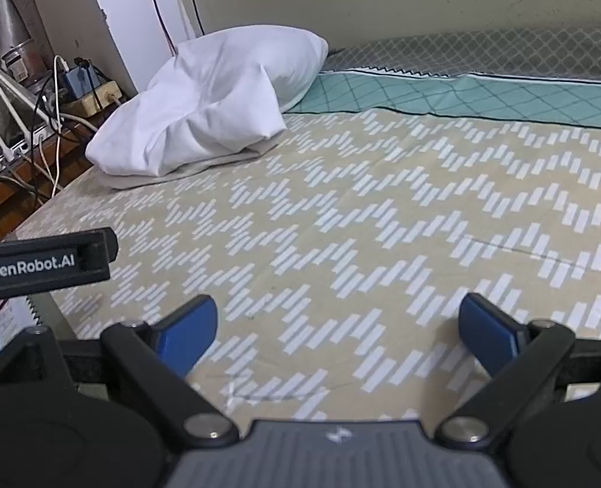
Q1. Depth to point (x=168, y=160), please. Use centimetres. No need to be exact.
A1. 36

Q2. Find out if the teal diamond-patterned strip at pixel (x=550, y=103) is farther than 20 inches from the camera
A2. No

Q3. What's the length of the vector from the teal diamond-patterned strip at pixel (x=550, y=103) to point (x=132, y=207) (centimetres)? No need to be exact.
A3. 35

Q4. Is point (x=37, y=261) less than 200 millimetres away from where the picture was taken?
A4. Yes

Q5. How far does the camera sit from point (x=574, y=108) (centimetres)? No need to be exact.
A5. 23

